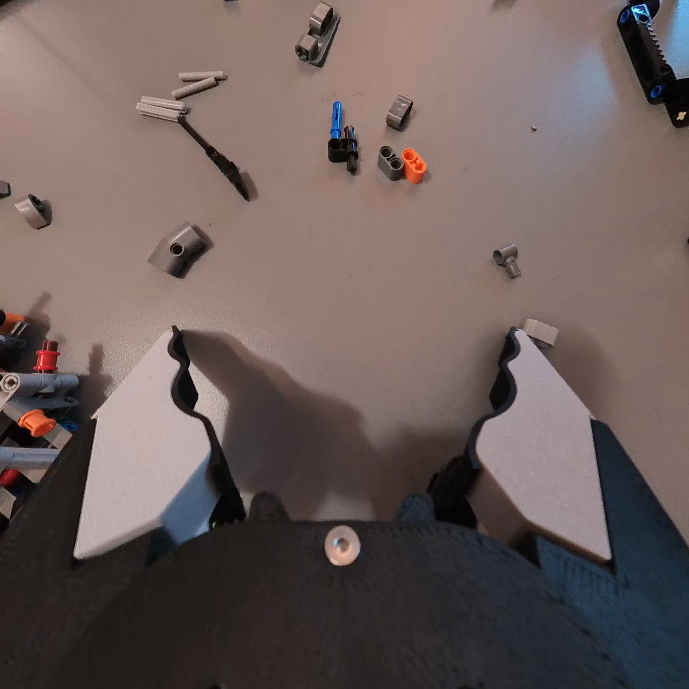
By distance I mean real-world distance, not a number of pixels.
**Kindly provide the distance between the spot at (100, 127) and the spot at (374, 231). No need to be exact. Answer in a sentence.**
The segment joining the spot at (100, 127) and the spot at (374, 231) has a length of 16 centimetres.

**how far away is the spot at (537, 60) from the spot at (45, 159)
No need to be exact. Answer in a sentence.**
A straight line from the spot at (45, 159) to the spot at (537, 60) would be 27 centimetres long.

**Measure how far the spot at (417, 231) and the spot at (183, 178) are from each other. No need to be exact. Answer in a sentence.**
The Euclidean distance from the spot at (417, 231) to the spot at (183, 178) measures 13 centimetres.

